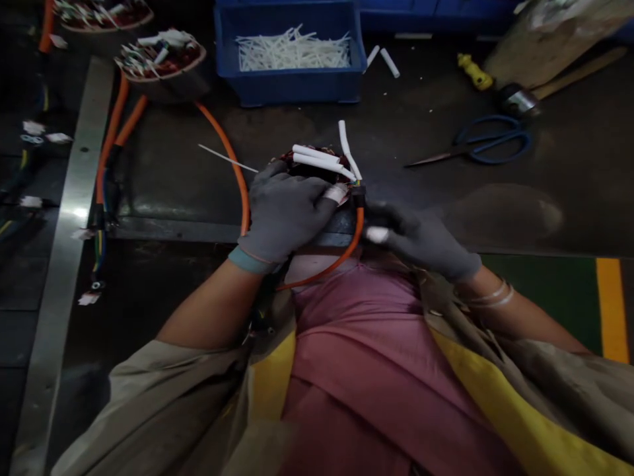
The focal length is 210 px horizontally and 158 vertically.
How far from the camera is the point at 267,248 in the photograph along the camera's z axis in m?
0.229

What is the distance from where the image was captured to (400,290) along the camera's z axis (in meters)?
0.345

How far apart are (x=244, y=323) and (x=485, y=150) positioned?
0.466 metres

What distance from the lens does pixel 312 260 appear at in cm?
43.4

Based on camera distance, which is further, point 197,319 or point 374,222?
point 374,222

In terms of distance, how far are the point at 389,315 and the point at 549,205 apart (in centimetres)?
33.8

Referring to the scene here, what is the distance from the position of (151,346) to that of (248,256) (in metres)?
0.163

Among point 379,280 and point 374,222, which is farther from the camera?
point 379,280

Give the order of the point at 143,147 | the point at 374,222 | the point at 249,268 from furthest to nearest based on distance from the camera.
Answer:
the point at 143,147 > the point at 374,222 > the point at 249,268

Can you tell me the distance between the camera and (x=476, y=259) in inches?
8.56

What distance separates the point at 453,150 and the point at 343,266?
336 mm

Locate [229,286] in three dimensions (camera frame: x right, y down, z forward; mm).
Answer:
(-93, 69, 235)

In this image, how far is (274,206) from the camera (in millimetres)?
219

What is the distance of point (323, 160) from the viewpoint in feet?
0.804

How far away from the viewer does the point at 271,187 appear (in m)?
0.225

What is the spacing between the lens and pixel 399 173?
0.308 meters

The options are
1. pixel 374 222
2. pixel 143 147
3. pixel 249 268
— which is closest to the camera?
pixel 249 268

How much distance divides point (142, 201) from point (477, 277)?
0.490m

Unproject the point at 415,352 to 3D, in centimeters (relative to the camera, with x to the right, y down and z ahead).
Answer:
(9.0, 13.9, 18.2)

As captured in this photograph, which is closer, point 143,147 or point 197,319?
point 197,319

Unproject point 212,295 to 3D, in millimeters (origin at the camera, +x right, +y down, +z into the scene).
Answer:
(-111, 82, 237)

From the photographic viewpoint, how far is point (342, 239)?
310 mm

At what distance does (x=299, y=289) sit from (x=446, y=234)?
30.8 cm
